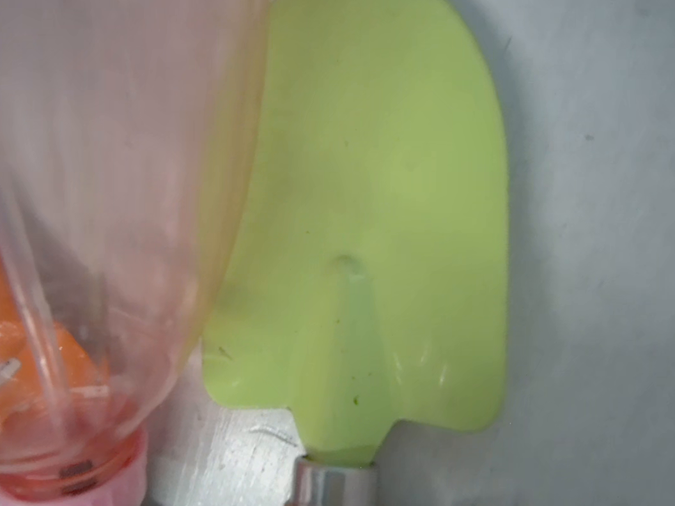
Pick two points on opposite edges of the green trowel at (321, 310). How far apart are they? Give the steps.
Actual size ≈ 6.3 cm
Edges: (215, 307), (505, 316)
Apparent size = √((505 - 215)² + (316 - 307)²) = 290 px
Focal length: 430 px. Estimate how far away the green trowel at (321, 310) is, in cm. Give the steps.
Depth = focal length × actual size / apparent size = 430 × 6.3 / 290 = 9.3 cm
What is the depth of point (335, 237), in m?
0.093
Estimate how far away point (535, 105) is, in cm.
8.5
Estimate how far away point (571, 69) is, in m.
0.083
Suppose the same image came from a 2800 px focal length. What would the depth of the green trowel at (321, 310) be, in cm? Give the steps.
Depth = focal length × actual size / apparent size = 2800 × 6.3 / 290 = 60.8 cm
